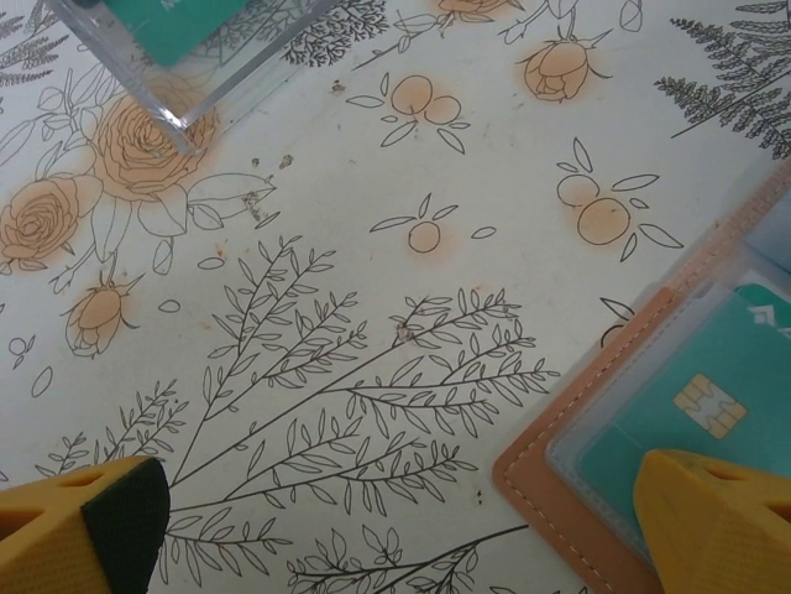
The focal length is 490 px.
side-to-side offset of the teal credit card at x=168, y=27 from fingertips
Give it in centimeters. left 6.5cm
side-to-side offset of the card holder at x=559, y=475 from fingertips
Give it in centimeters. right 3.4cm
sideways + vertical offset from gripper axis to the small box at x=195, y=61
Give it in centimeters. left 6.2cm, up 7.4cm
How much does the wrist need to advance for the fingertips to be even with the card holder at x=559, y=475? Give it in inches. 0.3in
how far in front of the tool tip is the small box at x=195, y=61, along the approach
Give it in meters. 0.093m
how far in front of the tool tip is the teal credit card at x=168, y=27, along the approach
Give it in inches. 3.3in
